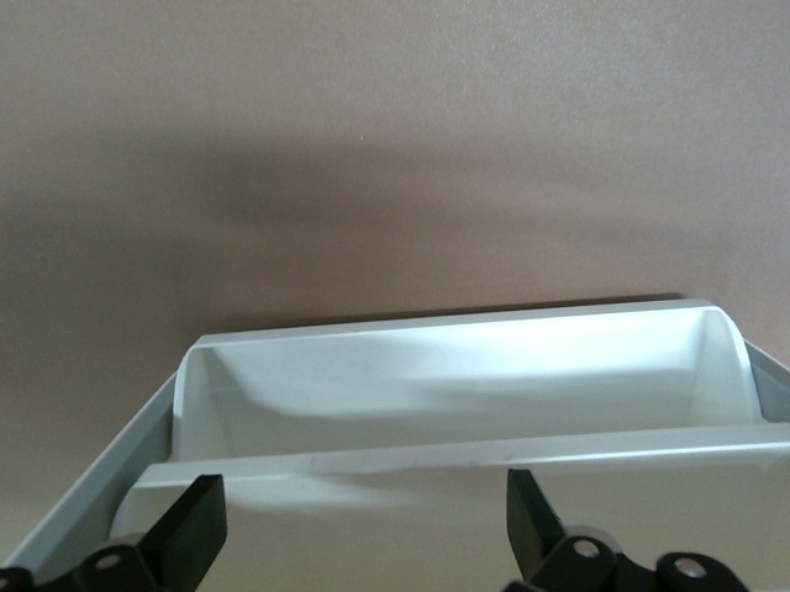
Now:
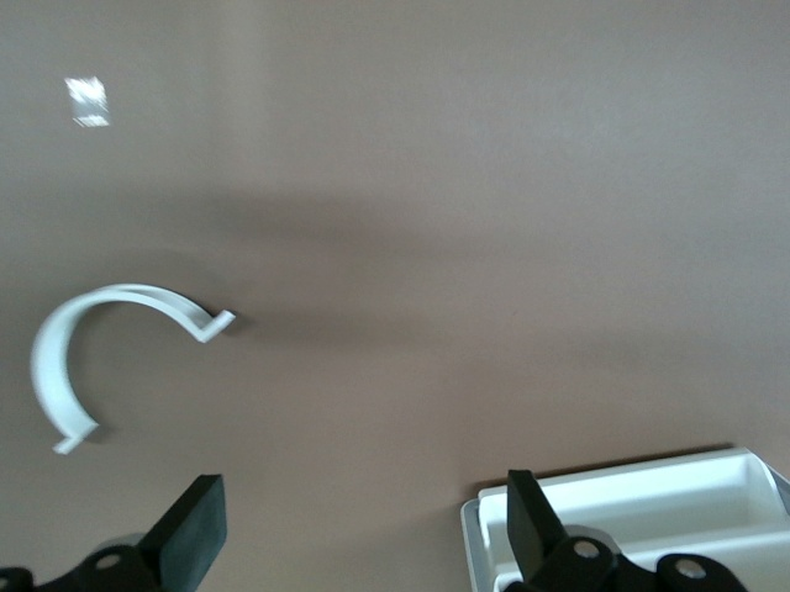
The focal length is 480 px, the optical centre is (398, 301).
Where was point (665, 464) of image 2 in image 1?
[548, 314]
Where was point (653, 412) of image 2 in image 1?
[537, 214]
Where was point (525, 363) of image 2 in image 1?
[277, 76]
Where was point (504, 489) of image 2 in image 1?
[245, 338]
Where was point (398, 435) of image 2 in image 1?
[46, 220]
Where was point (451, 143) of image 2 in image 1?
out of view
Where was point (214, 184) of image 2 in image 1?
out of view
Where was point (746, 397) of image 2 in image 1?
[717, 199]
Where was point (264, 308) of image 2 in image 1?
out of view
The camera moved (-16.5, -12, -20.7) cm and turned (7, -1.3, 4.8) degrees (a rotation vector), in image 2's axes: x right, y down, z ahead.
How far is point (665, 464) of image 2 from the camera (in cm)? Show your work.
Same point in image 1: (548, 314)
Lens distortion: small
With the camera's turn undone = (548, 314) rotated by (-7, 1.3, -4.8) degrees = (565, 360)
Parallax in y = 360 - 464 = -104 px
Pixels from centre = 360 - 301 = 59 px
Depth = (focal length * move down - pixels from centre * move ahead) / parallax = (480 * (-12) - 59 * (-20.7)) / (-104) = (-5760 - (-1221.3)) / (-104) = -4538.7 / (-104) = 43.6 cm
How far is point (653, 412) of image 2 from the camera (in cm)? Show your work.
Same point in image 1: (537, 214)
Lens distortion: small
With the camera's turn undone = (537, 214) rotated by (-7, 1.3, -4.8) degrees = (541, 262)
Parallax in y = 262 - 412 = -150 px
Pixels from centre = 262 - 301 = -39 px
Depth = (focal length * move down - pixels from centre * move ahead) / parallax = (480 * (-12) - (-39) * (-20.7)) / (-150) = (-5760 - 807.3) / (-150) = -6567.3 / (-150) = 43.8 cm
